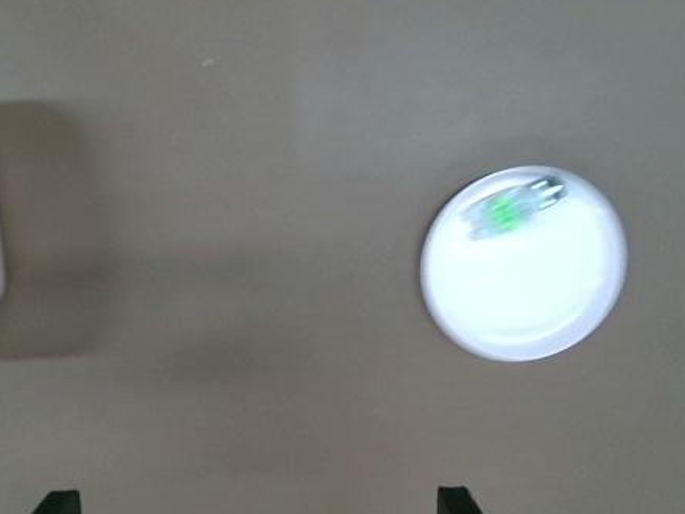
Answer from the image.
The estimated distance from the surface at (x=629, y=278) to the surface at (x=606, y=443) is 17.1 centimeters.
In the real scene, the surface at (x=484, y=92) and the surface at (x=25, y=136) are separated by 44.4 centimeters, point to point.
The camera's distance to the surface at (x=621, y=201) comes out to 59.2 centimeters.
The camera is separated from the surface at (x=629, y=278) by 60.2 centimeters.
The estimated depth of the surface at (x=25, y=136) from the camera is 57.3 centimeters.
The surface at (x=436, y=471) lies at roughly 62.6 centimeters from the camera.
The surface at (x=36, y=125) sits 57.2 centimeters from the camera.
